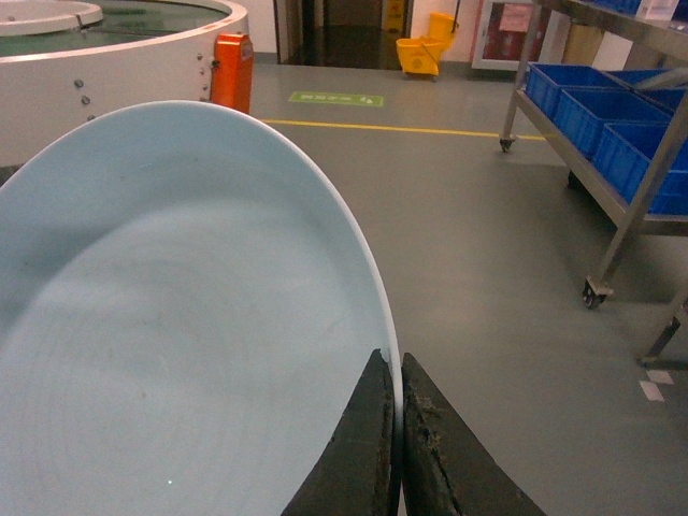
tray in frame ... True
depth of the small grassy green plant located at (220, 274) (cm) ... Small grassy green plant not found
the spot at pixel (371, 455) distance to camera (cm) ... 6.8
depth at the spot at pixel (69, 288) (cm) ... 15.1
